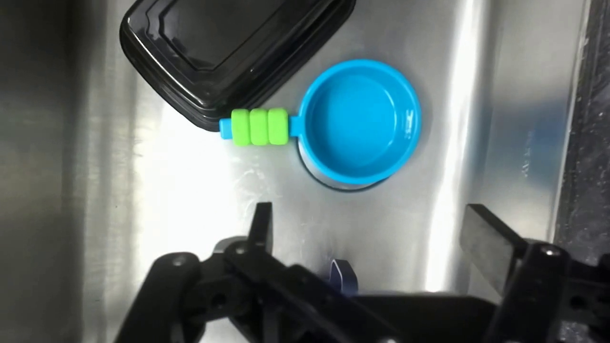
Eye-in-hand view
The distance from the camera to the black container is 11.8 inches.
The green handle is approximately 1.3 inches in width.
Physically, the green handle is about 2.5 inches in length.
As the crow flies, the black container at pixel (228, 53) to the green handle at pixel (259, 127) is 2.7 inches.
